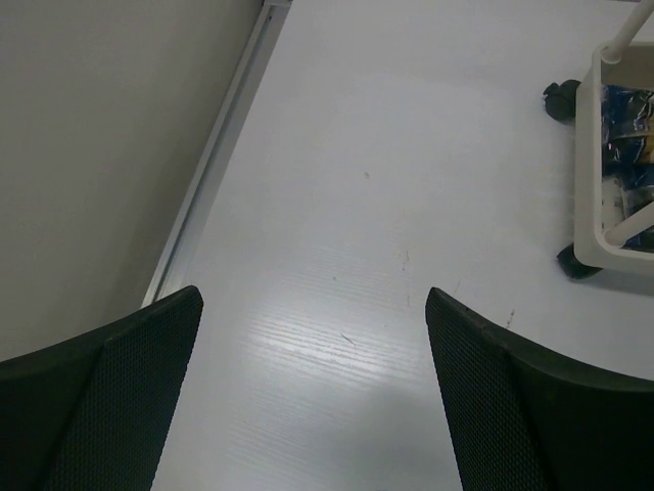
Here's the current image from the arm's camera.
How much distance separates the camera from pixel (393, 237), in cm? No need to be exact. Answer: Roughly 40 cm.
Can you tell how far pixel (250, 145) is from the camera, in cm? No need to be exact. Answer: Somewhere near 45 cm.
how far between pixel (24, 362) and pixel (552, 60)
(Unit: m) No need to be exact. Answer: Roughly 0.53 m.
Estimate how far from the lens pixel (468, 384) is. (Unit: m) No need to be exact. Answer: I'd estimate 0.10 m.
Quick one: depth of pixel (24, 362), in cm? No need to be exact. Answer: 8 cm or so.
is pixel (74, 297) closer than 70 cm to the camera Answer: yes
